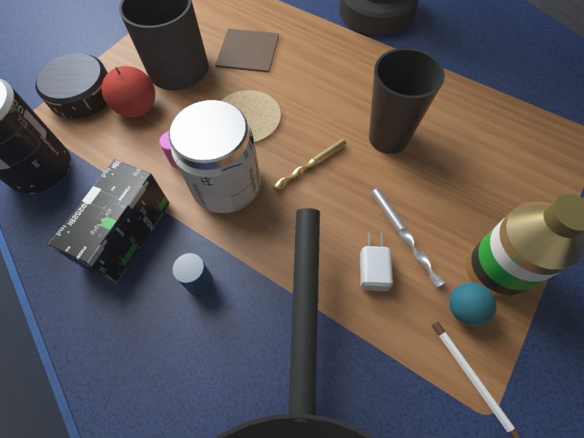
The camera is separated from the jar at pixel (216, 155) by 342 mm.
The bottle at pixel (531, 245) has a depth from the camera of 297 mm.
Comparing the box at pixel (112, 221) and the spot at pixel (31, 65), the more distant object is the spot at pixel (31, 65).
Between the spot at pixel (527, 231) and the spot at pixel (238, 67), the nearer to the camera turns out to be the spot at pixel (527, 231).
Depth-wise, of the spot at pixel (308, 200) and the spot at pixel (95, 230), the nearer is the spot at pixel (95, 230).
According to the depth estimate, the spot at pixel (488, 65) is 519 mm from the camera.
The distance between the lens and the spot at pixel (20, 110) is 376 mm.
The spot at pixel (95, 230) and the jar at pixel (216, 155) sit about 132 mm from each other.
